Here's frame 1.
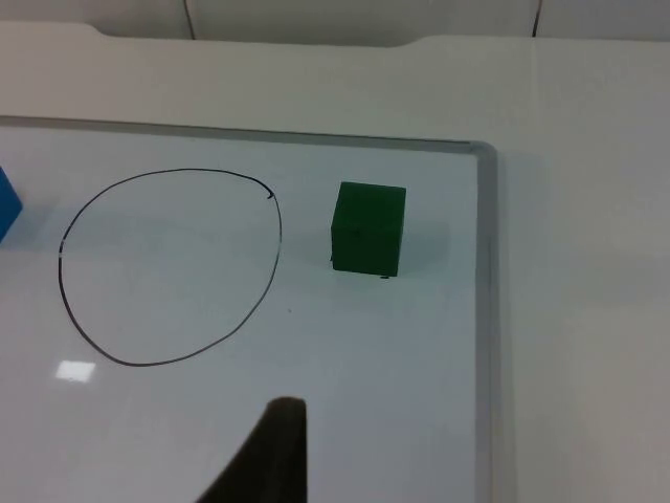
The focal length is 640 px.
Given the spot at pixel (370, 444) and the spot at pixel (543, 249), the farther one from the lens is the spot at pixel (543, 249).
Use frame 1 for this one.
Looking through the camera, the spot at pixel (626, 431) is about 39.4 centimeters away.
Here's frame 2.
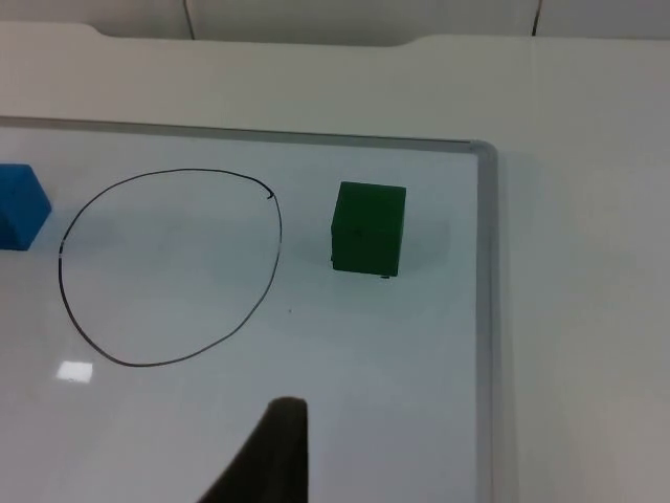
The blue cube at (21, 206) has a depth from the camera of 50.5 centimeters.
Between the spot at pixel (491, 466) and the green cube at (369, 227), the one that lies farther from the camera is the green cube at (369, 227).
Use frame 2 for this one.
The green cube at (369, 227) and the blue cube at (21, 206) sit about 27.7 centimeters from each other.
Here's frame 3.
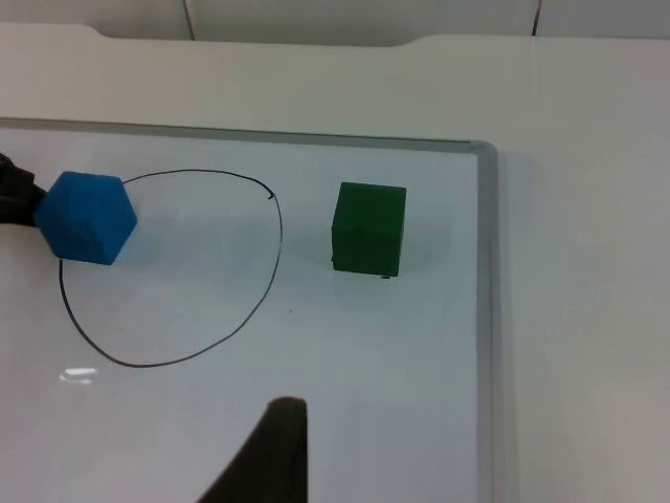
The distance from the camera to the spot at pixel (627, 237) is 49.7 centimeters.
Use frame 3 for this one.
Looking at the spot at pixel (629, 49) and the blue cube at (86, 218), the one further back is the spot at pixel (629, 49).
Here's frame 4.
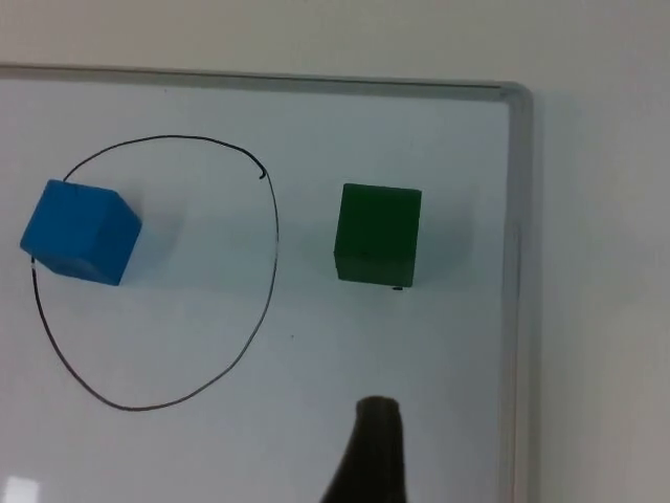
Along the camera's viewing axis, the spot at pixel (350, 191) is 39.7 centimeters out.
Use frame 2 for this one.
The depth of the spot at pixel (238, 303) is 47.1 centimeters.
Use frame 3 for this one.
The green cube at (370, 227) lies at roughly 44.5 centimeters from the camera.
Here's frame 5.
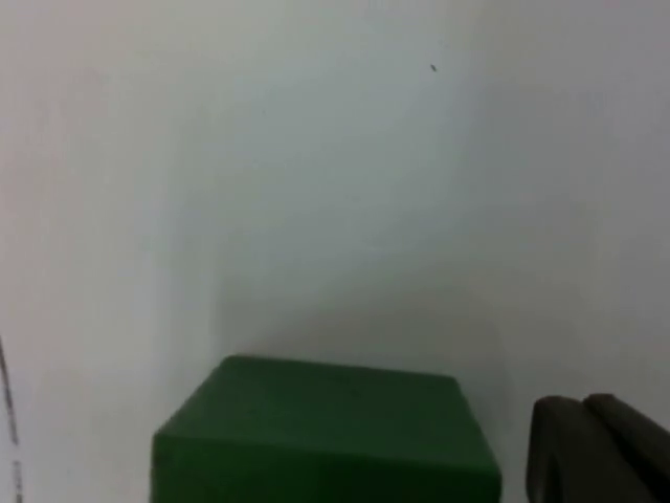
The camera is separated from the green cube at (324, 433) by 10.1 centimeters.
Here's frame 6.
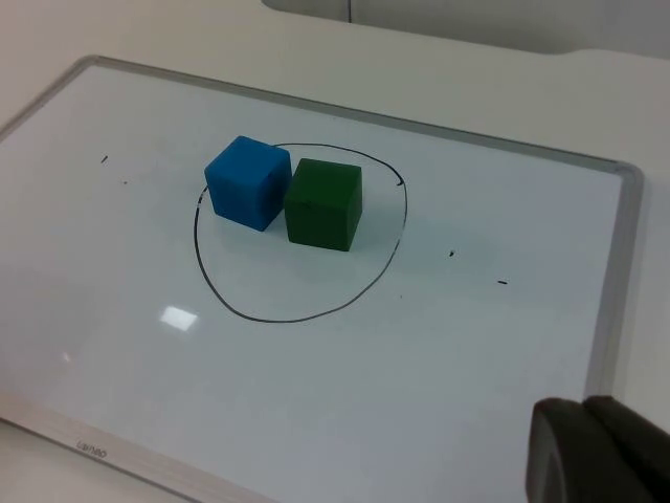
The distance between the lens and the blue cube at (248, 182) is 48.4 centimeters.
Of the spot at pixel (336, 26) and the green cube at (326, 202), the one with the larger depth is the spot at pixel (336, 26).
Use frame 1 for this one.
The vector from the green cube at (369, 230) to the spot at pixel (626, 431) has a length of 20.6 centimeters.
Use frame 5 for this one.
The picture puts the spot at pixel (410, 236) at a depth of 14.1 centimeters.
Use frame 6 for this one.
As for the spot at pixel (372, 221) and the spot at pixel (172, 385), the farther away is the spot at pixel (372, 221).
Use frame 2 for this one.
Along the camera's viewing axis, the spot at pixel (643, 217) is 51.1 centimeters out.
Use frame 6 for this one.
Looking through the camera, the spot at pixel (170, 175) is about 57.2 centimeters away.
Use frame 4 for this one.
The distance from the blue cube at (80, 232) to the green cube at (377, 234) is 18.7 centimeters.
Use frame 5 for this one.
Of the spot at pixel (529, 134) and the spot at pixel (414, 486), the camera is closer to the spot at pixel (414, 486).
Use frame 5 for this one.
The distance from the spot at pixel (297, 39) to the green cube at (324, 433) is 8.6 centimeters.
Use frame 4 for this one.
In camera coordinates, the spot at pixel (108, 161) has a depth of 48.5 centimeters.
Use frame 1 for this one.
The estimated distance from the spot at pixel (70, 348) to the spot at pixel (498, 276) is 31.4 centimeters.
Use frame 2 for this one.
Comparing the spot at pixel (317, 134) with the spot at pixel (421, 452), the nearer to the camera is the spot at pixel (421, 452).
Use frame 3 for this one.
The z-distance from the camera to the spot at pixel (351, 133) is 60.3 centimeters.
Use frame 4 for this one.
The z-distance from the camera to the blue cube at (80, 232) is 40.4 centimeters.
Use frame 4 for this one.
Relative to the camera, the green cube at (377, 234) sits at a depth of 38.4 centimeters.
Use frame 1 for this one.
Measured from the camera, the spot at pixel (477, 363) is 42.8 centimeters away.
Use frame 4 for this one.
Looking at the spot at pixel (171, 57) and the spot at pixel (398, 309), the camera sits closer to the spot at pixel (398, 309).
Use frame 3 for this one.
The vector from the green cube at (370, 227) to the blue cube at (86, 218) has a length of 20.4 centimeters.
